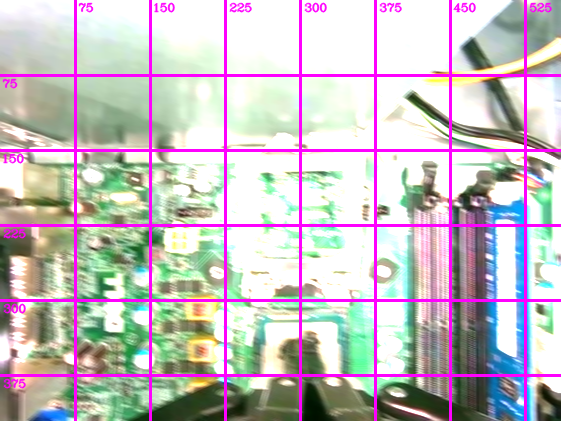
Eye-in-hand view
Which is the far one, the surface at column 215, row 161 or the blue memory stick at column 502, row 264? The surface at column 215, row 161.
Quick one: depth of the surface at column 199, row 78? 8.8 centimeters.
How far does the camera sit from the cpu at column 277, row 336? 15.9 centimeters.
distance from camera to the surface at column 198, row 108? 11.3 centimeters.
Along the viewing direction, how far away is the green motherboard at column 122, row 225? 16.5 centimeters.
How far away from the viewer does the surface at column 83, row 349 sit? 15.8 centimeters.
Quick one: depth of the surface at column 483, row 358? 16.1 centimeters.
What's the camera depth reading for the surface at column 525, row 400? 13.7 centimeters.
